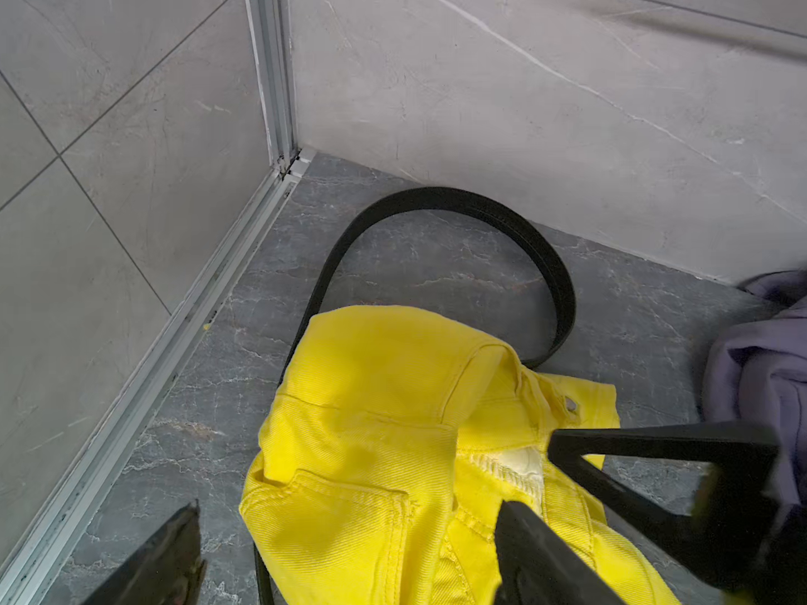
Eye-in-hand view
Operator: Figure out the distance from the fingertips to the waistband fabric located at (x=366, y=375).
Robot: I'd put it at 18 centimeters.
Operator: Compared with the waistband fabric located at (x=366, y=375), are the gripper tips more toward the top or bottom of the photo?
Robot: The gripper tips are closer to the bottom edge than the waistband fabric located at (x=366, y=375).
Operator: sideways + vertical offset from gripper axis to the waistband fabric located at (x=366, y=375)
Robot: The gripper should go 1 centimeter right and 7 centimeters down.
